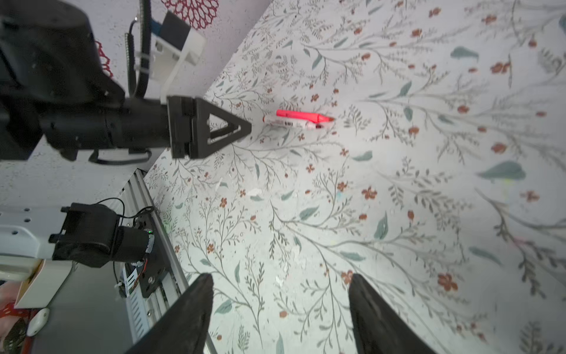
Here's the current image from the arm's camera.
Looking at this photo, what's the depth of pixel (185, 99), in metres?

0.224 metres

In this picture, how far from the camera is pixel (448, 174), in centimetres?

21.4 centimetres

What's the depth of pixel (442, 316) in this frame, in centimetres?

17.4 centimetres

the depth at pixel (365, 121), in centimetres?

29.1 centimetres

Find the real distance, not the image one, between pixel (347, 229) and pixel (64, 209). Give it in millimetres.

434 millimetres

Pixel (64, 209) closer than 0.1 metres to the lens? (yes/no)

no

